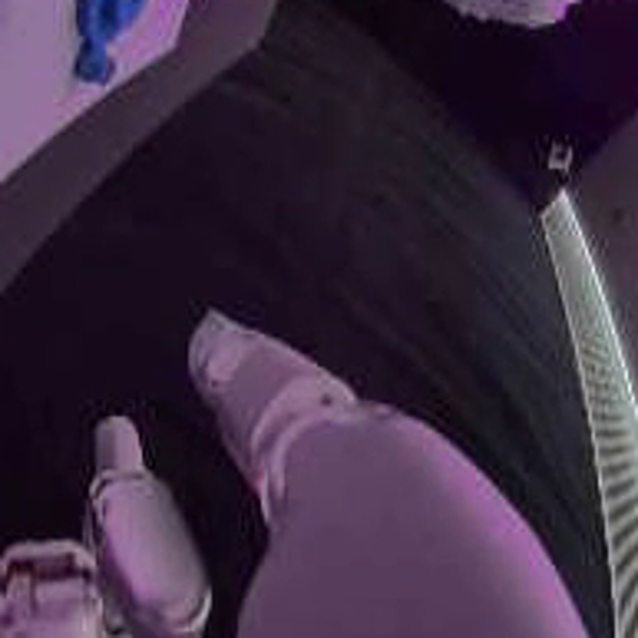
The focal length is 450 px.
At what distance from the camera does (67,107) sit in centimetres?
26.4

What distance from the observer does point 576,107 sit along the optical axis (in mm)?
2729

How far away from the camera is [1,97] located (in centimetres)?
19.0

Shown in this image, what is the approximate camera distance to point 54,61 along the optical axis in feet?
0.730
